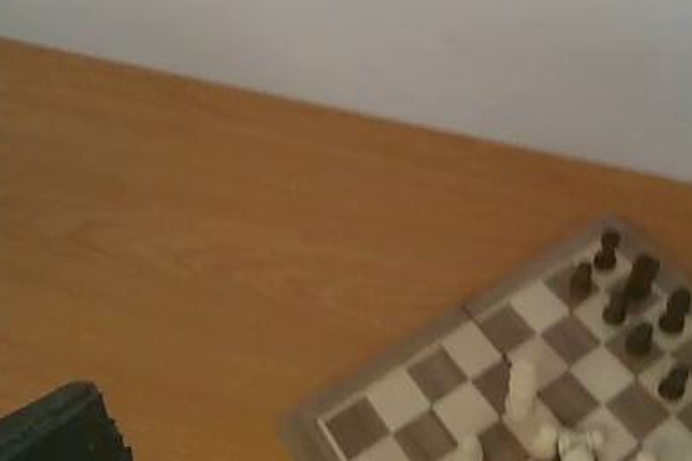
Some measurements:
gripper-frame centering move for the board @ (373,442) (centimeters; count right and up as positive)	(-4.8, -25.9)
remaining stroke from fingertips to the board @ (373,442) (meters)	0.239
